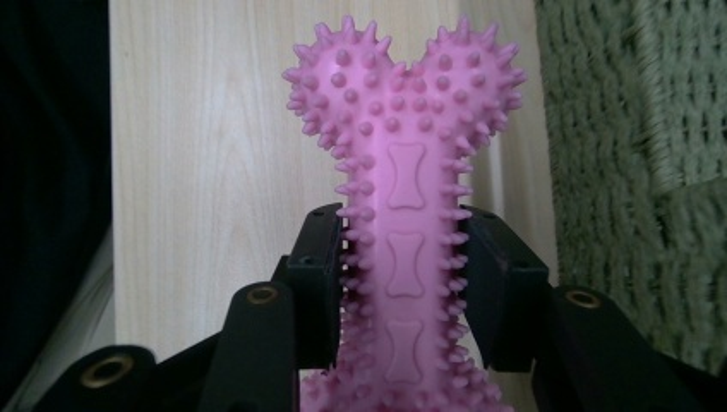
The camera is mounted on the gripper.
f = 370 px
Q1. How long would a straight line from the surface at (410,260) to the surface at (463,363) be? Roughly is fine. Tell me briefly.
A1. ~1 inch

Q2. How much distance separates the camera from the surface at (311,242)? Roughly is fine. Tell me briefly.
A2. Around 3 inches.

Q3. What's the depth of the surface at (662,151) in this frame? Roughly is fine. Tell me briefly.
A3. Its depth is about 5 inches.

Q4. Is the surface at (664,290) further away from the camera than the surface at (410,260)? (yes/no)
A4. yes

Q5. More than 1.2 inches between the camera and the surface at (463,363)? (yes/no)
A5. yes

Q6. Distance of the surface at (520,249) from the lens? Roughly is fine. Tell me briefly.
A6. Its depth is about 3 inches.

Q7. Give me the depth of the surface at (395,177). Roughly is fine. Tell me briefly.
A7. That's 3 inches.

